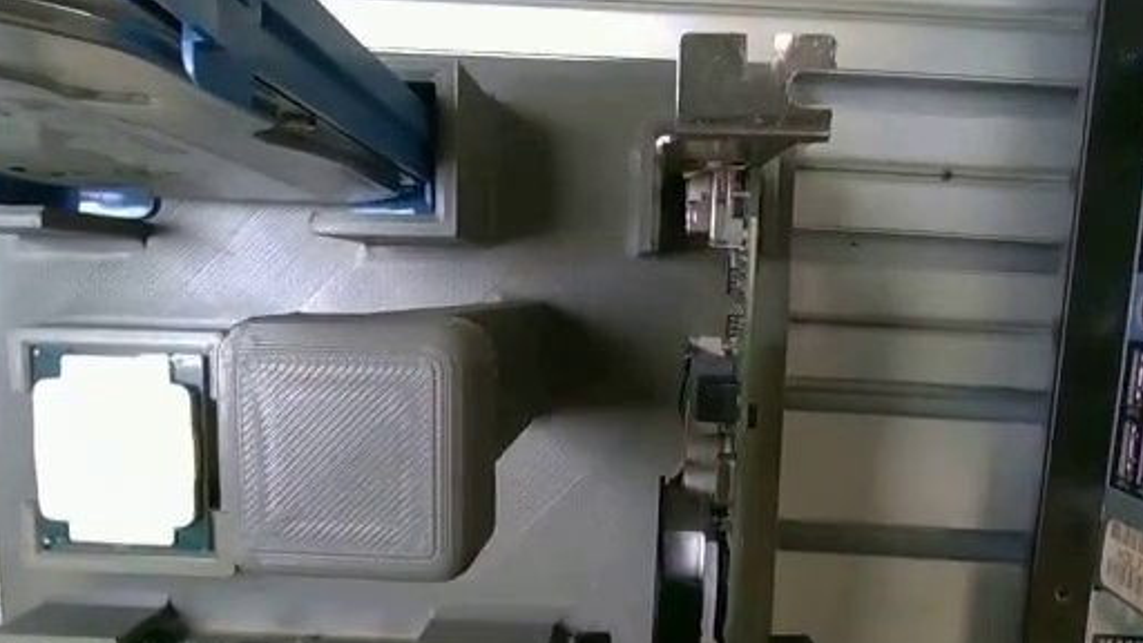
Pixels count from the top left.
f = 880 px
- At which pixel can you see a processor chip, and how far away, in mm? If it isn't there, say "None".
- (x=117, y=445), 226 millimetres
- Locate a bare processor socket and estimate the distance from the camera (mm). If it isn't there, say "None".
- None
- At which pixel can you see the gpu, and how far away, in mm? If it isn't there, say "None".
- (x=717, y=407), 159 millimetres
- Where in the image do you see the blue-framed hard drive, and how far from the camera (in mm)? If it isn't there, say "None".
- (x=112, y=25), 95 millimetres
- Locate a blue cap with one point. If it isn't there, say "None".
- None
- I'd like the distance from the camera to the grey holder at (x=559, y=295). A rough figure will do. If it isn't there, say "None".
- Along the camera's viewing axis, the grey holder at (x=559, y=295) is 233 millimetres out.
